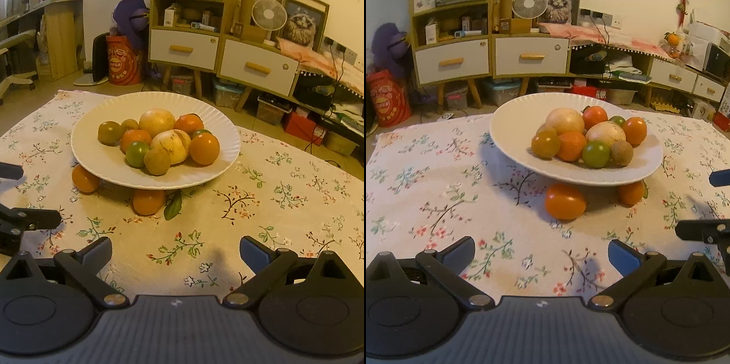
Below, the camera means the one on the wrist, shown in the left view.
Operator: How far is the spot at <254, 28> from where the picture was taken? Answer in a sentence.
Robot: It's roughly 0.730m from the lens.
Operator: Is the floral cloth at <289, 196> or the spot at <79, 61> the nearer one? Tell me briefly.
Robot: The floral cloth at <289, 196>.
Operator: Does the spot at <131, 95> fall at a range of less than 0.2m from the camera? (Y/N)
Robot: N.
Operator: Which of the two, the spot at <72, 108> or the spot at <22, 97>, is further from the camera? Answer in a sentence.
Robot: The spot at <22, 97> is farther.
